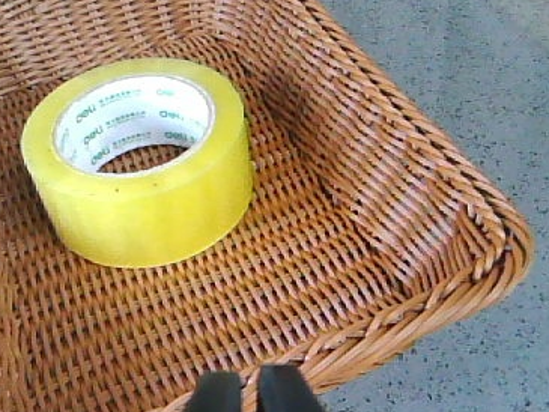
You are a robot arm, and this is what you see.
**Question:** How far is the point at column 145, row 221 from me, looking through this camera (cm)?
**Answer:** 33.4 cm

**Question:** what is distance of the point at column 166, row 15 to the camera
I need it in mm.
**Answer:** 490 mm

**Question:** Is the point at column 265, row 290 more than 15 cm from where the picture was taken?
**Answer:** Yes

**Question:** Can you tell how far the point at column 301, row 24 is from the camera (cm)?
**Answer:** 40.8 cm

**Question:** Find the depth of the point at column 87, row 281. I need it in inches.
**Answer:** 14.1 in

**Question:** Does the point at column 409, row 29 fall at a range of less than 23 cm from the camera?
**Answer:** No

